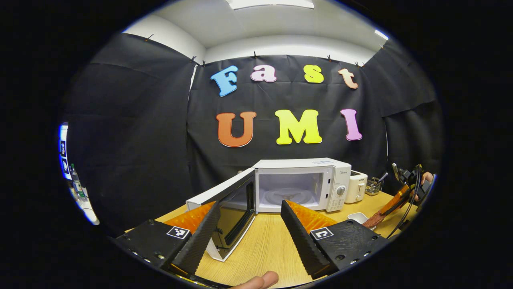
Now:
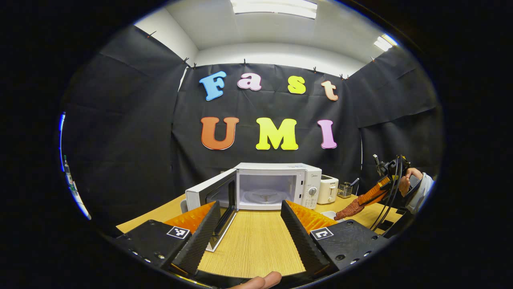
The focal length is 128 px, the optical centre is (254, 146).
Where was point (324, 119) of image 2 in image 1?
[347, 108]
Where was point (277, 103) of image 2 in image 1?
[295, 94]
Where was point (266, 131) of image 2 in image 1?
[287, 124]
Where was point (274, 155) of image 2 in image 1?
[297, 150]
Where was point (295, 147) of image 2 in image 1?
[319, 139]
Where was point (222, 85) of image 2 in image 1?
[234, 79]
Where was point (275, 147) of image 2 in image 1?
[298, 140]
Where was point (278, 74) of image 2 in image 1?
[292, 64]
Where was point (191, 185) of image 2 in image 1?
[209, 186]
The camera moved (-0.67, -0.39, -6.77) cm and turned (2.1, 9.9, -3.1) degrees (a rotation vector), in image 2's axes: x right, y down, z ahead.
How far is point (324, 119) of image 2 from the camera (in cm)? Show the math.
Same point in image 1: (347, 108)
Lens distortion: too large to triangulate
Depth by eye ≈ 100.0 cm
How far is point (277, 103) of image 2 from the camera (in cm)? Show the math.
Same point in image 1: (295, 94)
Lens distortion: too large to triangulate
Depth by eye ≈ 102.1 cm
